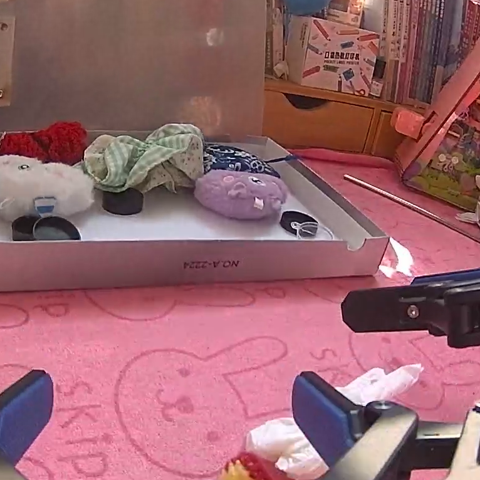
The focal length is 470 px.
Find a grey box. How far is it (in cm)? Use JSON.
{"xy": [134, 52], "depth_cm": 47.9}
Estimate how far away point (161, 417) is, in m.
0.212
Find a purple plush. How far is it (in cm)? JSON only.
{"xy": [235, 193], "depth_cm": 36.7}
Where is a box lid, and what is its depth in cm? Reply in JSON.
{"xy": [103, 49], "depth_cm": 46.8}
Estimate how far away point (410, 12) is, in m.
0.561
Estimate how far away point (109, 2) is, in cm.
45.5
